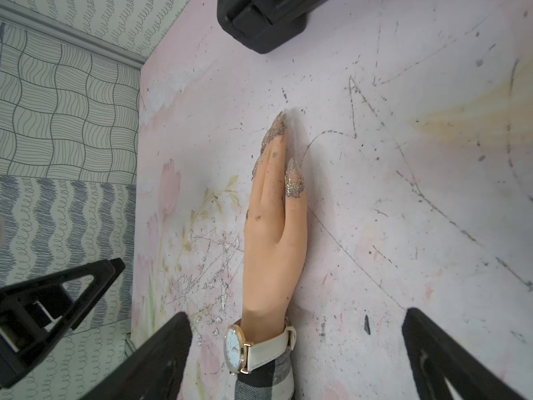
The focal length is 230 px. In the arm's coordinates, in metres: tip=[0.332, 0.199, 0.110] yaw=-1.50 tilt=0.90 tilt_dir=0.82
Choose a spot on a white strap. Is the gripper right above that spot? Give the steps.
White strap: pixel (267, 350)
Going straight down, the gripper lands at: (380, 284)
Error right in the image ≈ -0.078 m
Error up in the image ≈ -0.053 m
Image right, in the arm's axes = (cos(yaw), sin(yaw)) = (cos(-1.50), sin(-1.50)) = (0.071, -0.997)
Image up, in the arm's axes = (-sin(yaw), cos(yaw)) = (0.997, 0.071)
Move = error right × image right + error up × image up = -0.078 × (0.071, -0.997) + (-0.053) × (0.997, 0.071) = (-0.058, 0.074) m
New position = tip + move = (0.332, 0.199) + (-0.058, 0.074) = (0.274, 0.273) m
Length of the move = √((-0.058)² + 0.074²) = 0.094 m
Lined up (within 0.02 m)? 0.094 ≥ 0.02, so no
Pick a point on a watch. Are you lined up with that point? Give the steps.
Watch: pixel (247, 355)
Going straight down, the gripper lands at: (380, 284)
Error right in the image ≈ -0.084 m
Error up in the image ≈ -0.053 m
Image right, in the arm's axes = (cos(yaw), sin(yaw)) = (cos(-1.50), sin(-1.50)) = (0.071, -0.997)
Image up, in the arm's axes = (-sin(yaw), cos(yaw)) = (0.997, 0.071)
Move = error right × image right + error up × image up = -0.084 × (0.071, -0.997) + (-0.053) × (0.997, 0.071) = (-0.059, 0.080) m
New position = tip + move = (0.332, 0.199) + (-0.059, 0.080) = (0.273, 0.279) m
Length of the move = √((-0.059)² + 0.080²) = 0.099 m
Lined up (within 0.02 m)? 0.099 ≥ 0.02, so no
